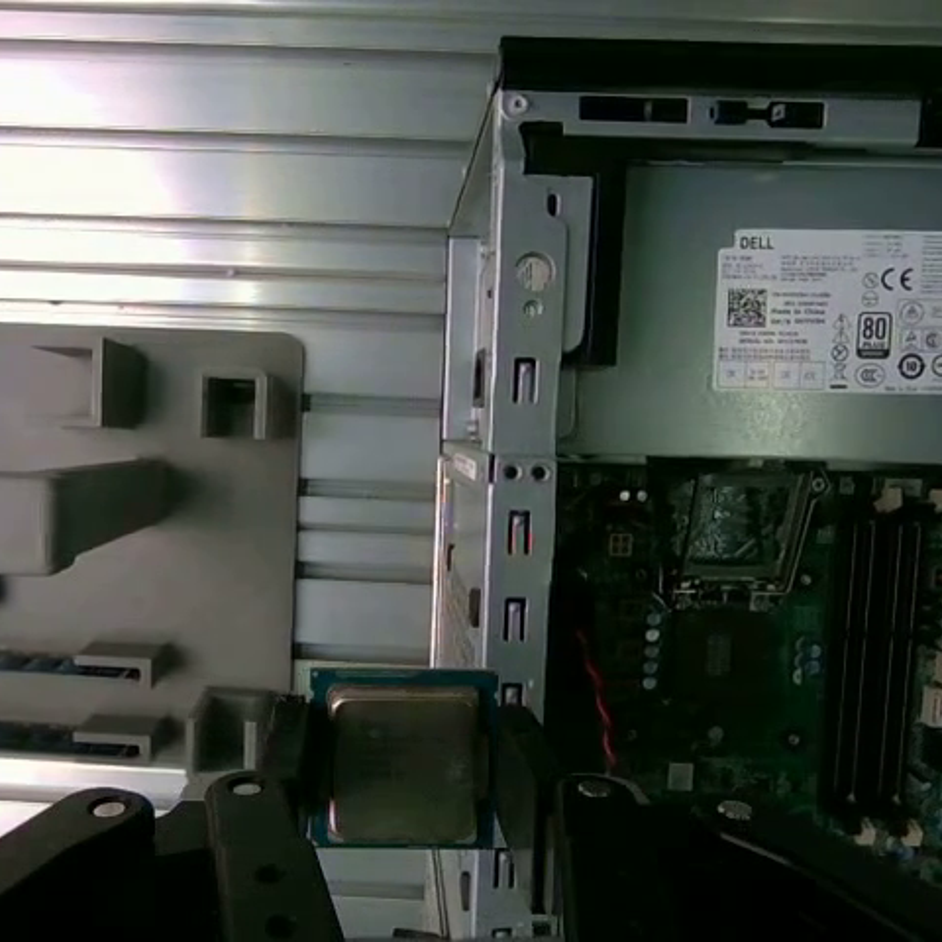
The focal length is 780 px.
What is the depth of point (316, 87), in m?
0.355
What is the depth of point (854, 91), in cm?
19.0
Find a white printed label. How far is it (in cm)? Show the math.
Location: (821, 309)
Edge pixels: (858, 391), (860, 232)
Apparent size = sqrt((860 - 858)^2 + (391 - 232)^2) = 159 px
Real size: about 4.2 cm
Distance = focal length * real size / apparent size = 780 * 4.2 / 159 = 20.6 cm
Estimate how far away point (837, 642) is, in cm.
35.0
